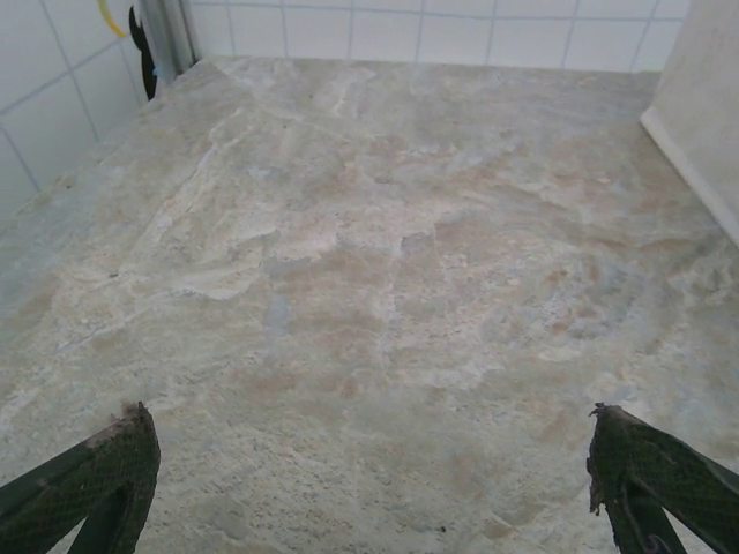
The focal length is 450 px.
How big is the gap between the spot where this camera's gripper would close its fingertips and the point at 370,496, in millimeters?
64

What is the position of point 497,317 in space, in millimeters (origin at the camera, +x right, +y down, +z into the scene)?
(58, 17, 203)

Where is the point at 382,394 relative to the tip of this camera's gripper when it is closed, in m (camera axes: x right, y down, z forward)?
(0.004, 0.012, 0.080)

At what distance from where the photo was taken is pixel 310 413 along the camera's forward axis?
6.66 inches

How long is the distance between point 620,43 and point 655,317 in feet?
1.246

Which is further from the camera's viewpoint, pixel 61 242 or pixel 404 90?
pixel 404 90

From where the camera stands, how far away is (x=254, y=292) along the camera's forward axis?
0.216 meters

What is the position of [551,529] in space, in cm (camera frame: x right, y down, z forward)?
(5.7, 7.8, 13.9)

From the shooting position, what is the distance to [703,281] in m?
0.218

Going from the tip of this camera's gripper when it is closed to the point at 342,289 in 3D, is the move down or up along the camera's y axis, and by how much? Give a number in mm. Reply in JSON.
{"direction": "up", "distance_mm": 28}

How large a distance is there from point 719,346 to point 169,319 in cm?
24.0

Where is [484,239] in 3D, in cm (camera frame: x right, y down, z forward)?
(6.3, -2.1, 24.4)

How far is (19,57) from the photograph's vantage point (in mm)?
328

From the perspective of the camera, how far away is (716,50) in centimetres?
27.7

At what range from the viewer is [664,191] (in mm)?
277

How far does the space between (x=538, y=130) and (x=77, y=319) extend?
0.321 metres

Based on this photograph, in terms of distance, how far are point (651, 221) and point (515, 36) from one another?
29.2 cm

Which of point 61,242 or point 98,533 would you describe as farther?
point 61,242

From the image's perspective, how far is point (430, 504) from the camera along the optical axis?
145 mm

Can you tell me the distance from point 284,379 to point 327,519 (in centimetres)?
5.7

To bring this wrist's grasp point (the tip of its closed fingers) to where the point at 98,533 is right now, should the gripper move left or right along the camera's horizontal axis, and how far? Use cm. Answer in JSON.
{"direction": "left", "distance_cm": 5.0}

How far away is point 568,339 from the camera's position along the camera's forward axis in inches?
7.60

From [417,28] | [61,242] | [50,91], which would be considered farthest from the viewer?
[417,28]

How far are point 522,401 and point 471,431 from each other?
2.4cm

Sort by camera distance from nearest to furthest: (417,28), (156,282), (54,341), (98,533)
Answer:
(98,533) → (54,341) → (156,282) → (417,28)

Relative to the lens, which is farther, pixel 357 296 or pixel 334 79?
pixel 334 79

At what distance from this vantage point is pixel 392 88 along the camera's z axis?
15.72 inches
